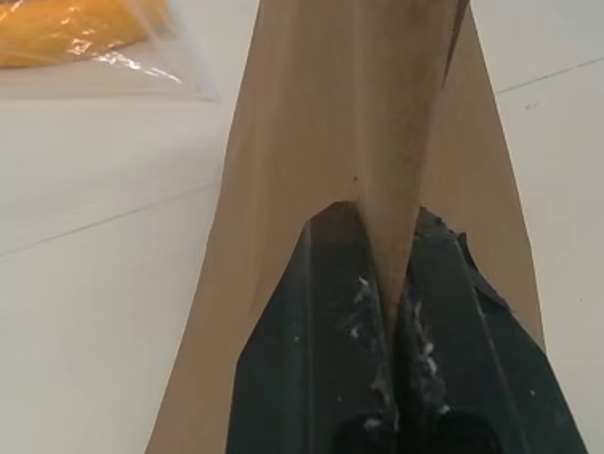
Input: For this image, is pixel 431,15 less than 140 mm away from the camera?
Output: yep
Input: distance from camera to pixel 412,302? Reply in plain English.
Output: About 66 mm from the camera.
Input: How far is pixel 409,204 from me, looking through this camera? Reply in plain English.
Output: It's about 72 mm away.
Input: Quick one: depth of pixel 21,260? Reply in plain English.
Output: 249 mm or so.
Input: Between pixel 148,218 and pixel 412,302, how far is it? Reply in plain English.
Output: I get 218 mm.
